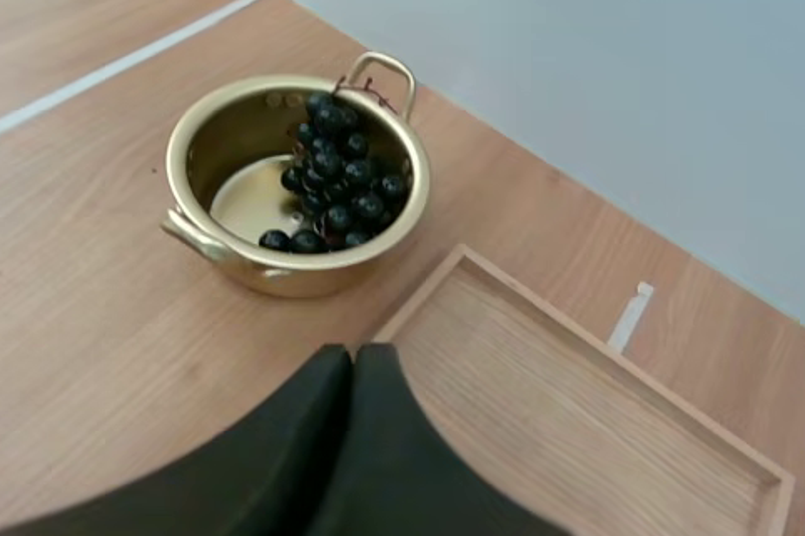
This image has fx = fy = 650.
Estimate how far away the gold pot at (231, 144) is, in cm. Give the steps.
Physical size ≈ 15.5 cm
Edges: (271, 76), (320, 294)
Apparent size = √((320 - 271)² + (294 - 76)²) = 223 px
Depth = focal length · physical size / apparent size = 650 · 15.5 / 223 = 45.2 cm
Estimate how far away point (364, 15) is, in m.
0.60
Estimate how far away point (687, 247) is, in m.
0.54
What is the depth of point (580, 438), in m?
0.41
